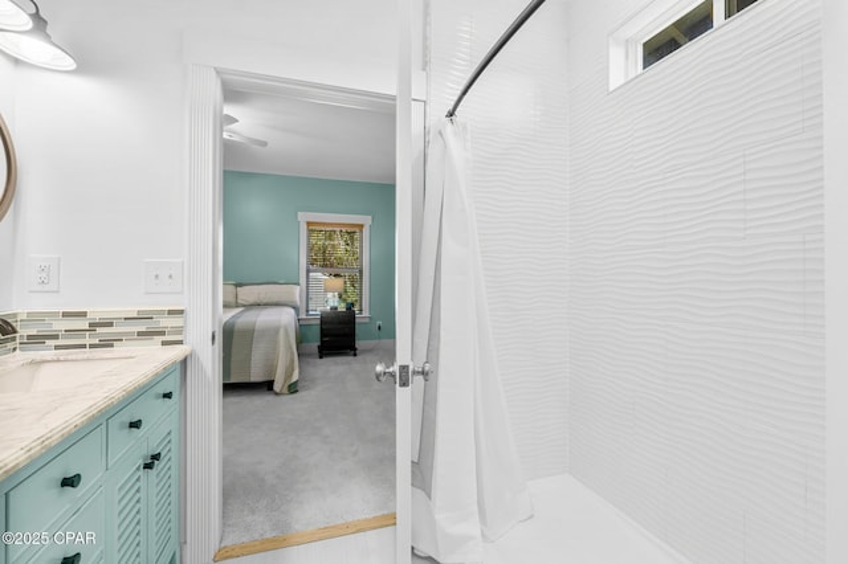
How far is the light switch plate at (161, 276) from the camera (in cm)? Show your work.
Edge pixels: (144, 276), (183, 276)
Actual size ≈ 15.4 cm
Apparent size = 183 - 144 = 39 px
Focal length ≈ 350 px
Distance = focal length * actual size / apparent size = 350 * 15.4 / 39 = 138.2 cm
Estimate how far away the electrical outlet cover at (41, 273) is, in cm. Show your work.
Edge pixels: (43, 255), (43, 292)
Actual size ≈ 14.0 cm
Apparent size = 292 - 255 = 37 px
Distance = focal length * actual size / apparent size = 350 * 14.0 / 37 = 132.4 cm
